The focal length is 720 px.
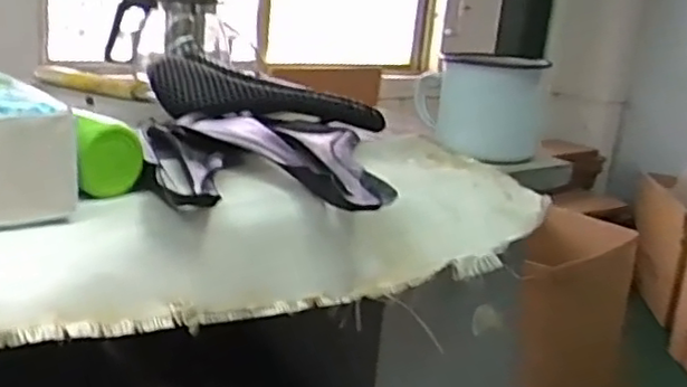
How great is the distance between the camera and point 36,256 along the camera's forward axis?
37.8cm

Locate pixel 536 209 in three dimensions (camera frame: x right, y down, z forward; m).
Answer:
(0.145, 0.012, 0.561)

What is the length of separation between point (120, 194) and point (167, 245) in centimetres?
6.7

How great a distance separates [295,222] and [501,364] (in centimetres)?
37.7

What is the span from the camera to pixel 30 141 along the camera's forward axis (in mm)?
380

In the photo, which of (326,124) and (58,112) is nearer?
(58,112)

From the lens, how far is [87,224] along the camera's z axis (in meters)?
0.411

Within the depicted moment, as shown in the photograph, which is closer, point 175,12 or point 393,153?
point 393,153

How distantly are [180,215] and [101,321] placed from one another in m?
0.089

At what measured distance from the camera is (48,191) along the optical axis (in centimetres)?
39.3

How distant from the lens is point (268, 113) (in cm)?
72.0

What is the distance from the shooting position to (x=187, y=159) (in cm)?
52.2

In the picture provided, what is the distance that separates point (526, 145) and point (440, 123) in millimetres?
88

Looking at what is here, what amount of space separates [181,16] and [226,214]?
54.5 cm

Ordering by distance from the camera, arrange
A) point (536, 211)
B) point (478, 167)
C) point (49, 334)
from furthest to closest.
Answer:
1. point (478, 167)
2. point (536, 211)
3. point (49, 334)

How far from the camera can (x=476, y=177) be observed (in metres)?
0.622

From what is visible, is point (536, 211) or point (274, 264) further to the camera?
point (536, 211)

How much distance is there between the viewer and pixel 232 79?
71.4 cm

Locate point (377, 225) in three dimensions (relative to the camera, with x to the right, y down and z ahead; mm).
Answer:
(24, 23, 531)

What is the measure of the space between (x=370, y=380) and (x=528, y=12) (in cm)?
49.8

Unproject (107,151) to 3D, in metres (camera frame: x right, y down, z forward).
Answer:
(-0.150, -0.027, 0.446)

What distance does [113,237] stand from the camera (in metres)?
0.407

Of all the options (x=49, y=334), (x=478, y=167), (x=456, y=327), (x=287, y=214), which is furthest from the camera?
(x=456, y=327)
